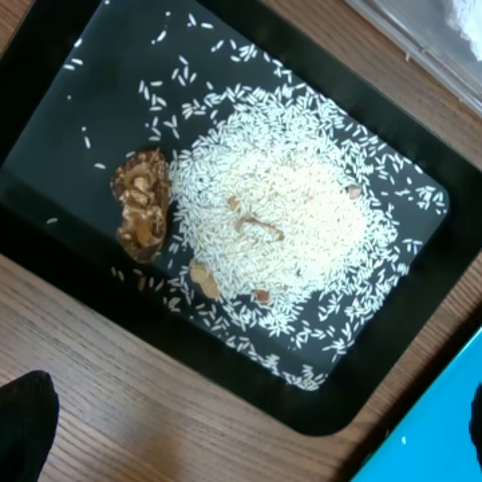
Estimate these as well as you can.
Q1. Relative to the hand, does the black tray at (38, 174) fall on the left or right? Use a full sentence.
A1. To line up with the black tray at (38, 174), the gripper must shift left.

Q2. How much more forward travel do the fingers need to be level with the black tray at (38, 174)? No need to be exact. Use a full sentence.
A2. The forward offset of the black tray at (38, 174) from the gripper's fingertips along the gripper's axis is 7 in.

